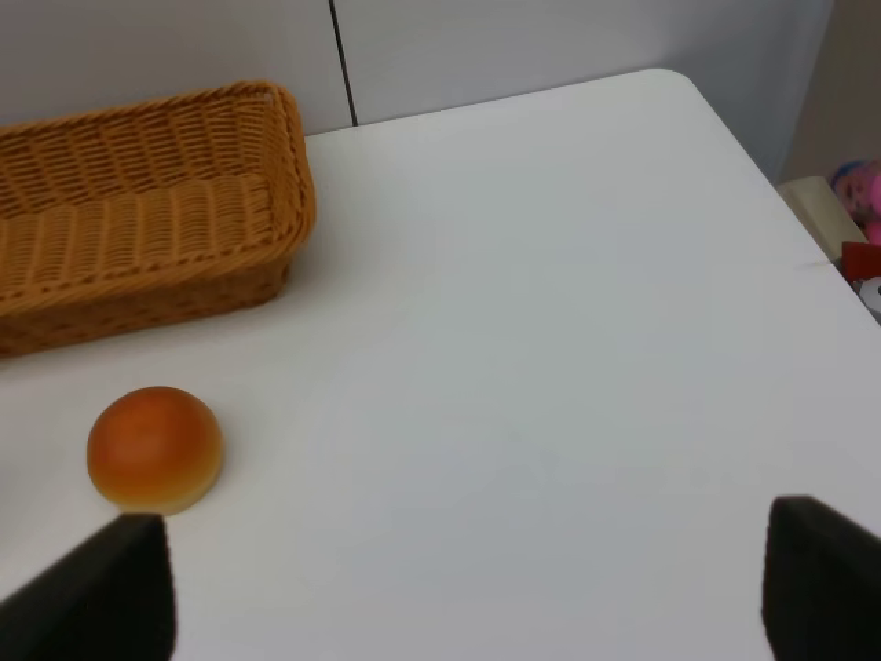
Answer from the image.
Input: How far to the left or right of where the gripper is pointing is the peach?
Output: left by 144 mm
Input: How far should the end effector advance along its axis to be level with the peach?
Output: about 265 mm
